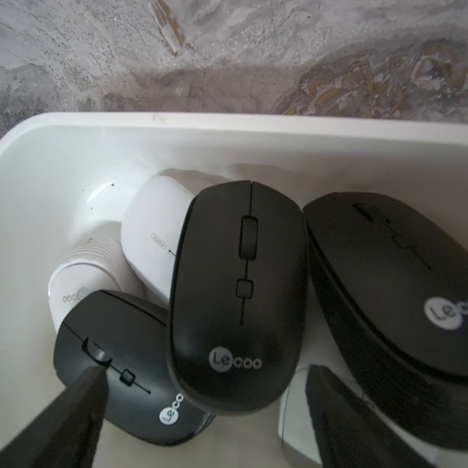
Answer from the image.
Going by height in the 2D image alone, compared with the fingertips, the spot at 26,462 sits lower.
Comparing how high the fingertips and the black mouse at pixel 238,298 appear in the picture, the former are lower.
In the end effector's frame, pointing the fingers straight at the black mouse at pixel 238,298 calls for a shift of 1.0 cm to the right and 2.2 cm up.
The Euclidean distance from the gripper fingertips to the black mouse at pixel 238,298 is 2.9 cm.
